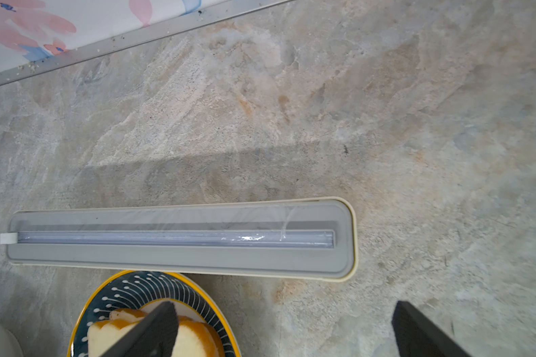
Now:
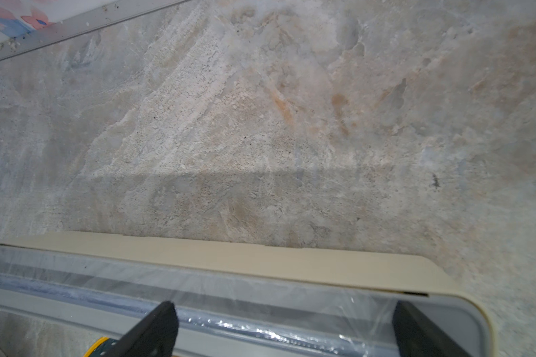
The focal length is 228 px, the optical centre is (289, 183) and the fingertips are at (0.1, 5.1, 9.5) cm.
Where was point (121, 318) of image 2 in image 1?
[122, 249]
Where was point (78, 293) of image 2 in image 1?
[91, 234]
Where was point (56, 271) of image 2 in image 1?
[72, 225]
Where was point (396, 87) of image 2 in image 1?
[319, 89]
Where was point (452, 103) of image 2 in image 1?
[353, 98]
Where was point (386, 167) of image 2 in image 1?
[314, 143]
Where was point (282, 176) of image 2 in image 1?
[245, 154]
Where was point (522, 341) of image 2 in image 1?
[403, 252]
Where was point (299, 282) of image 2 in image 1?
[244, 204]
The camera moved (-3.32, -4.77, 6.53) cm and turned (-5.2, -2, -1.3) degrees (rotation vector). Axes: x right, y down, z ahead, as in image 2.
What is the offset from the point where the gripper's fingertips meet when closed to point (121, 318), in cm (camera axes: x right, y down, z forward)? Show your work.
In image 1: (122, 249)
Lens distortion: small
Without the rotation = (122, 249) rotated by (5.2, 2, 1.3) degrees = (136, 222)
Disparity in y = 222 - 318 = -96 px
Pixels from centre = 222 - 183 = 39 px
Depth = (focal length * move down - pixels from centre * move ahead) / disparity = (228 * (-4.77) - 39 * 6.53) / (-96) = (-1087.56 - 254.67) / (-96) = -1342.23 / (-96) = 14.0 cm
Right of the camera: about -10.3 cm
Down from the camera: about 7.8 cm
Offset = (right, down, depth) - fingertips = (-10.3, 7.8, 14.0) - (0.1, 5.1, 9.5) = (-10.4, 2.7, 4.5) cm
Would the fingertips close on that exact spot? no
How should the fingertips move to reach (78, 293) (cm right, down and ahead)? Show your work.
In image 1: (91, 234)
Lens distortion: small
Without the rotation = (91, 234) rotated by (5.2, 2, 1.3) degrees = (106, 207)
Disparity in y = 207 - 293 = -86 px
Pixels from centre = 207 - 183 = 24 px
Depth = (focal length * move down - pixels from centre * move ahead) / disparity = (228 * (-4.77) - 24 * 6.53) / (-86) = (-1087.56 - 156.72) / (-86) = -1244.28 / (-86) = 14.5 cm
Right of the camera: about -13.4 cm
Down from the camera: about 6.5 cm
Offset = (right, down, depth) - fingertips = (-13.4, 6.5, 14.5) - (0.1, 5.1, 9.5) = (-13.5, 1.4, 5.0) cm
Would the fingertips close on that exact spot? no
